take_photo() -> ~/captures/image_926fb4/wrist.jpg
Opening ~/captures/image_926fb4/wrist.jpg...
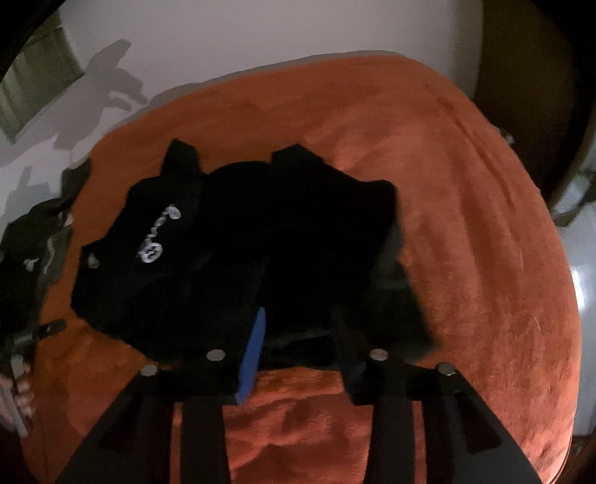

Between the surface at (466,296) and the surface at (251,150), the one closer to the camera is the surface at (466,296).
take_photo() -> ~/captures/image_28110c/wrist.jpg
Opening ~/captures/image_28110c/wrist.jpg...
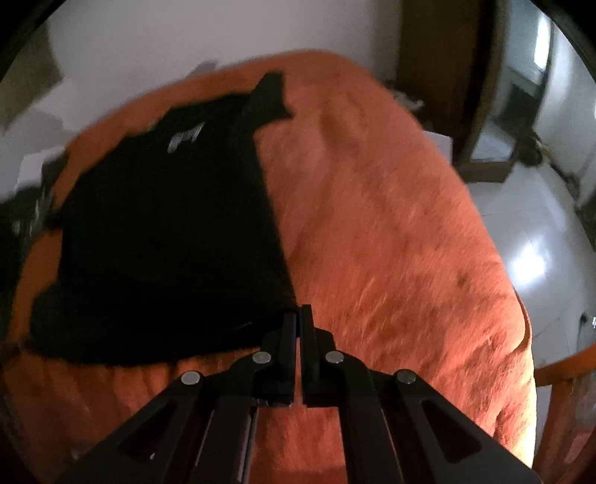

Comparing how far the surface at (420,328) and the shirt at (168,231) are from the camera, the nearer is the surface at (420,328).
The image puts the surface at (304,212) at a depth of 25.6 centimetres.
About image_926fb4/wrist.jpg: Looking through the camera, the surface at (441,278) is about 19.2 centimetres away.
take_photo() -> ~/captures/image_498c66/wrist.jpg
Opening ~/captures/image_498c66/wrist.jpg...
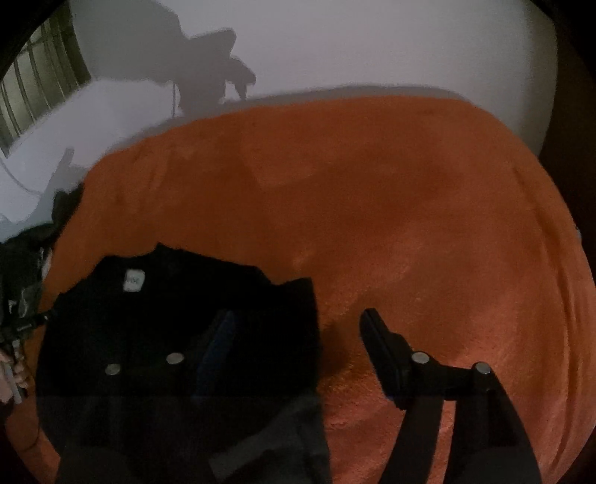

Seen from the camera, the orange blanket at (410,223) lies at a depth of 16.0 centimetres.
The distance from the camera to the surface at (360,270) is 15.0 centimetres.
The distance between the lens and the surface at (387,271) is 14.6 centimetres.
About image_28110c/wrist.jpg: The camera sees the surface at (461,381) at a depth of 14.4 centimetres.
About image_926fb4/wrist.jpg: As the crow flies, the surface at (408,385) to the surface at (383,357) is 1.5 centimetres.
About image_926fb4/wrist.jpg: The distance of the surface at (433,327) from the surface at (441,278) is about 5.0 centimetres.
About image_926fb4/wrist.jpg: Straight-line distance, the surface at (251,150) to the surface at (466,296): 35.5 centimetres.
